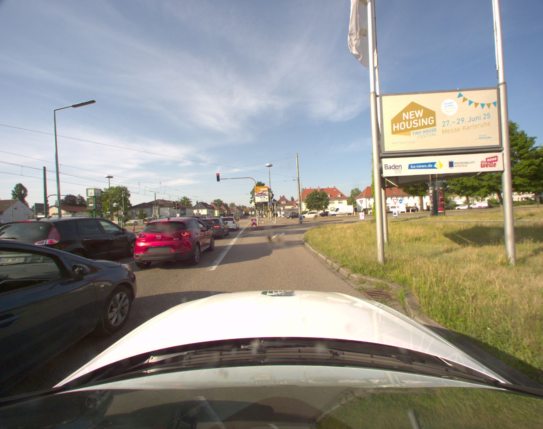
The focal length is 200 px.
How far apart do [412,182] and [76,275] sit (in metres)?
8.73

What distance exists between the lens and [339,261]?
5.81 metres

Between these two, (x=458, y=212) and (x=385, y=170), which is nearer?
(x=385, y=170)

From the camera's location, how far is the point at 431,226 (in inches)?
515

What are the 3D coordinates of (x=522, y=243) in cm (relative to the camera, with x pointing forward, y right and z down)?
(718, 875, 104)

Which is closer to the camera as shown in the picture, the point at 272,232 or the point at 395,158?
the point at 395,158

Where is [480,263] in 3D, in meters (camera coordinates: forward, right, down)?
(5.06, 5.10, 1.23)

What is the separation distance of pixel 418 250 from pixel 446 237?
3297 mm

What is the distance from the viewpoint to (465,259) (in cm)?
562

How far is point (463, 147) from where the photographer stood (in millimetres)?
5191

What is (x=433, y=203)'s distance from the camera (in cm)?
2563

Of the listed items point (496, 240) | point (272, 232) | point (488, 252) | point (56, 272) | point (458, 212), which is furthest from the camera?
point (458, 212)

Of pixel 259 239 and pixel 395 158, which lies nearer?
pixel 395 158

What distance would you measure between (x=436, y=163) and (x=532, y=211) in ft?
76.9

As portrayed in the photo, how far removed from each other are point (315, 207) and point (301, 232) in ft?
174

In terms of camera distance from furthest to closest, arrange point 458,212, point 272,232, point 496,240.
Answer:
point 458,212 → point 272,232 → point 496,240

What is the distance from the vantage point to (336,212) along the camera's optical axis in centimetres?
4717

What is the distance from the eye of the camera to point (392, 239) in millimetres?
8611

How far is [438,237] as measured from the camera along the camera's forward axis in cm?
880

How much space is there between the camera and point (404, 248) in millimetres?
7151

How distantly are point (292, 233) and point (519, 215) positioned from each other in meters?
18.3

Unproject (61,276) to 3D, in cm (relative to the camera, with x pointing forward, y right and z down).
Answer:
(223, -235, 68)

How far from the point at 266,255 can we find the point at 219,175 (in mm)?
23900
